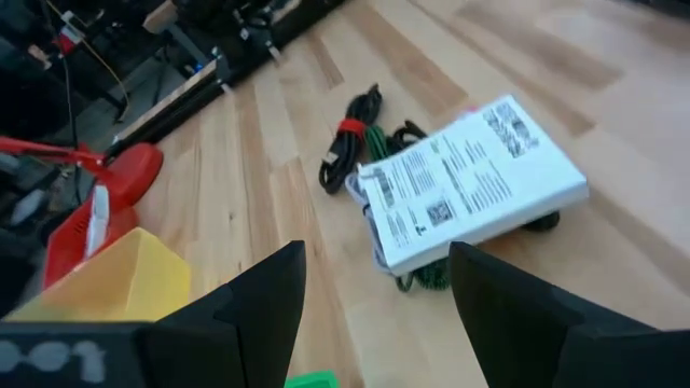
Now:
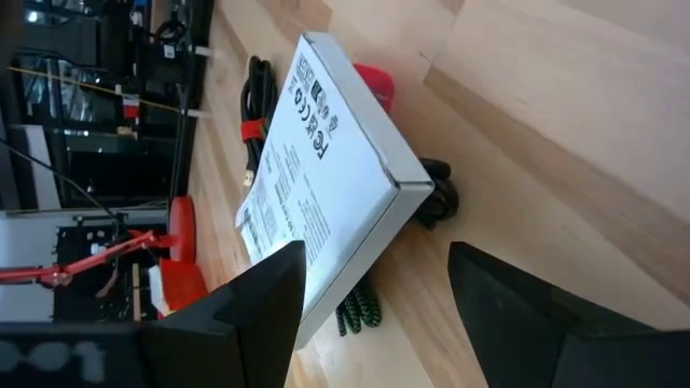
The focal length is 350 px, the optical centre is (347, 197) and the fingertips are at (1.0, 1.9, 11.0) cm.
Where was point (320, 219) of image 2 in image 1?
[502, 186]
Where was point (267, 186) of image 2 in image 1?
[429, 159]
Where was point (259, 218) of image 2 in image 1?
[402, 176]
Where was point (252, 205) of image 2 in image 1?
[394, 167]
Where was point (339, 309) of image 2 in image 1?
[412, 273]
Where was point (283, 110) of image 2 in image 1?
[469, 124]
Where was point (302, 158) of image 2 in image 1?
[490, 152]
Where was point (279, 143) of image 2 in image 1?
[459, 139]
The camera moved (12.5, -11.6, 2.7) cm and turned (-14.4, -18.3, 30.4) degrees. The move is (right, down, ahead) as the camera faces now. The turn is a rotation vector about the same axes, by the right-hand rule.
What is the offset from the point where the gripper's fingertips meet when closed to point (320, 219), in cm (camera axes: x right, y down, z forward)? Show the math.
Same point in image 1: (502, 186)
Lens distortion: small
With the camera's turn undone = (502, 186) rotated by (14.4, 18.3, -30.4) degrees = (614, -54)
Shift in x = 614 − 320 = 294 px
Pixels from centre = 614 − 347 = 267 px
Depth = (focal length × move right − pixels from centre × move ahead) / shift = (350 × 12.5 − 267 × 2.7) / 294 = (4375 − 720.9) / 294 = 3654.1 / 294 = 12.4 cm
Right of the camera = (x − centre x) × depth / focal length = (320 − 347) × 12.4 / 350 = -1.0 cm
Down from the camera = (y − centre y) × depth / focal length = (219 − 197) × 12.4 / 350 = 0.8 cm
Offset = (right, down, depth) − fingertips = (-1.0, 0.8, 12.4) − (1.0, 1.9, 11.0) = (-2.0, -1.1, 1.4) cm
Is that point where the fingertips would close? no
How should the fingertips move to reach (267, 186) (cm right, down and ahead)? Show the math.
Same point in image 1: (429, 159)
Lens distortion: small
With the camera's turn undone = (429, 159) rotated by (14.4, 18.3, -30.4) degrees = (503, -21)
Shift in x = 503 − 267 = 236 px
Pixels from centre = 503 − 347 = 156 px
Depth = (focal length × move right − pixels from centre × move ahead) / shift = (350 × 12.5 − 156 × 2.7) / 236 = (4375 − 421.2) / 236 = 3953.8 / 236 = 16.8 cm
Right of the camera = (x − centre x) × depth / focal length = (267 − 347) × 16.8 / 350 = -3.8 cm
Down from the camera = (y − centre y) × depth / focal length = (186 − 197) × 16.8 / 350 = -0.5 cm
Offset = (right, down, depth) − fingertips = (-3.8, -0.5, 16.8) − (1.0, 1.9, 11.0) = (-4.8, -2.4, 5.8) cm
Is that point where the fingertips would close? no
